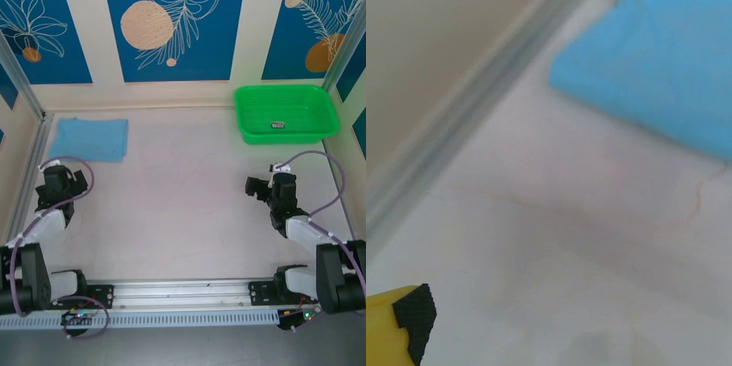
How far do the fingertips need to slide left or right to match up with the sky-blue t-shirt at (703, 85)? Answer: I need to move sideways to line up with the sky-blue t-shirt at (703, 85), and the move is 97 millimeters to the right.
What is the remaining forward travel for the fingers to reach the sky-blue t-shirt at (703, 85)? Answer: Depth-wise, along the approach, the sky-blue t-shirt at (703, 85) lies in front of the fingers by 187 millimeters.
